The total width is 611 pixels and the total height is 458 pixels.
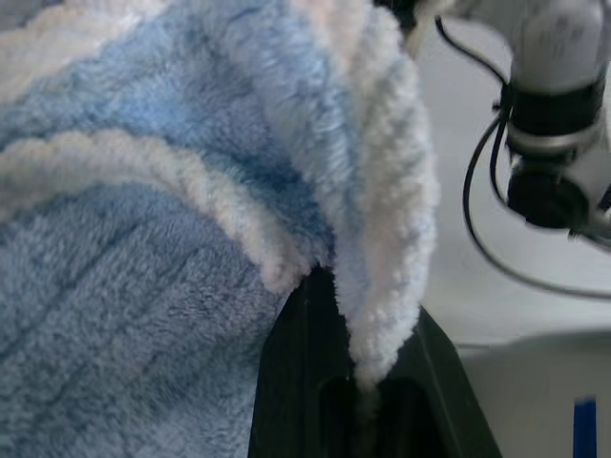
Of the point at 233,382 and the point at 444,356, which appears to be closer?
the point at 444,356

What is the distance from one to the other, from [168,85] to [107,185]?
2.2cm

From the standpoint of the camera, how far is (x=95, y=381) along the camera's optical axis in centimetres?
7.6

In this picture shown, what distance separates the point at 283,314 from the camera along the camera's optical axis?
0.07 metres

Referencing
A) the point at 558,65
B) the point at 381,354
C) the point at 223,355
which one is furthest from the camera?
the point at 558,65

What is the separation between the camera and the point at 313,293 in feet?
0.22

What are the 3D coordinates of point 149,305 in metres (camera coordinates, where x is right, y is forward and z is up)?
(-0.033, 0.079, -0.016)

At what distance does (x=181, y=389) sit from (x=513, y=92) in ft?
0.95

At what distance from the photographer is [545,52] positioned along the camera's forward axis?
0.23 meters

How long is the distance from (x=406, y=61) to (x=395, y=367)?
0.161 feet

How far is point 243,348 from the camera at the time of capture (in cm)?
8.5

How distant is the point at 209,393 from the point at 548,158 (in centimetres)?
29.1

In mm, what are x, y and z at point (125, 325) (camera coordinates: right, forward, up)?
(-37, 78, -20)

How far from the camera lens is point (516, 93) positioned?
26.7cm

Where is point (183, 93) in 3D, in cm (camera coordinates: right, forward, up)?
(-2.3, 7.0, 2.6)

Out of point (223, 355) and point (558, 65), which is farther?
point (558, 65)

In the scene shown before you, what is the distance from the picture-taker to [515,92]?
0.27 metres

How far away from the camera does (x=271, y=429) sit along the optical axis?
0.180 ft

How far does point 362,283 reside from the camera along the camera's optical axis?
6.7cm

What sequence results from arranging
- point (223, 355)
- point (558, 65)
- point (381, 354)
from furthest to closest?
point (558, 65) > point (223, 355) > point (381, 354)

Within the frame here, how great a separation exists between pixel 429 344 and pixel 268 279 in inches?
1.32
